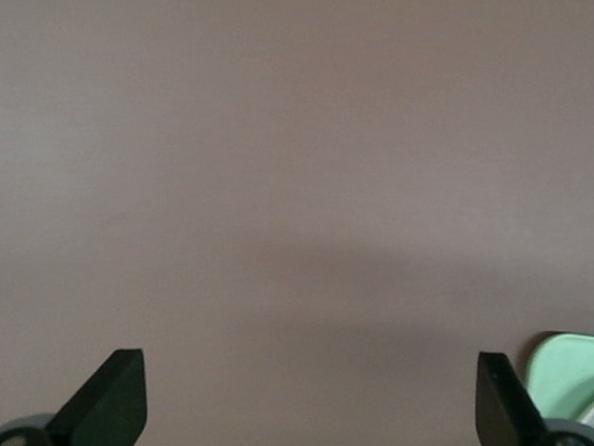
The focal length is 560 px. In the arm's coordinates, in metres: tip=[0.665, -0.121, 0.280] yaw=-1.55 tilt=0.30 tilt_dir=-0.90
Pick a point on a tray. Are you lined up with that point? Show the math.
Tray: at (559, 361)
Going straight down, the gripper lands at: (249, 289)
Error right in the image ≈ 0.265 m
Error up in the image ≈ -0.074 m
Image right, in the arm's axes = (cos(yaw), sin(yaw)) = (cos(-1.55), sin(-1.55)) = (0.021, -1.000)
Image up, in the arm's axes = (-sin(yaw), cos(yaw)) = (1.000, 0.021)
Move = error right × image right + error up × image up = 0.265 × (0.021, -1.000) + (-0.074) × (1.000, 0.021) = (-0.068, -0.267) m
New position = tip + move = (0.665, -0.121) + (-0.068, -0.267) = (0.597, -0.388) m
Distance to move = √((-0.068)² + (-0.267)²) = 0.276 m
Lined up (within 0.02 m)? 0.276 ≥ 0.02, so no
